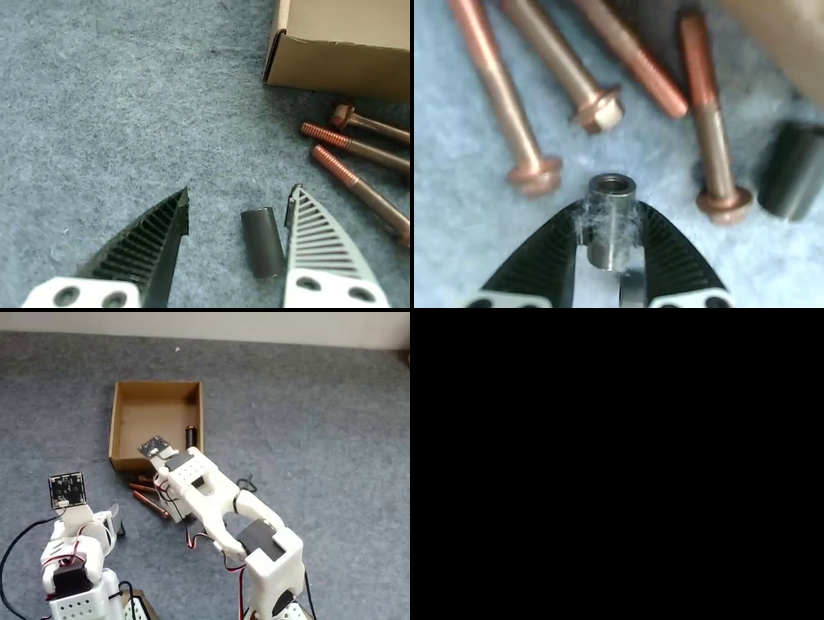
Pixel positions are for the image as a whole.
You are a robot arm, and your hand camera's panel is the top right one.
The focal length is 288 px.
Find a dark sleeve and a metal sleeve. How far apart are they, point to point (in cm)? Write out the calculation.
Dark sleeve: at (792, 170), depth ≈ 9.9 cm
Metal sleeve: at (611, 192), depth ≈ 10.0 cm
Gap across the image ≈ 6.2 cm
Depth gap = 10.0 - 9.9 = 0.1 cm
Straight-line distance = √(gap across the image² + depth gap²) = √(6.2² + 0.1²) = 6.2 cm
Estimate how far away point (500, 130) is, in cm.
10.4
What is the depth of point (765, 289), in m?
0.14
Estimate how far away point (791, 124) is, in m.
0.10
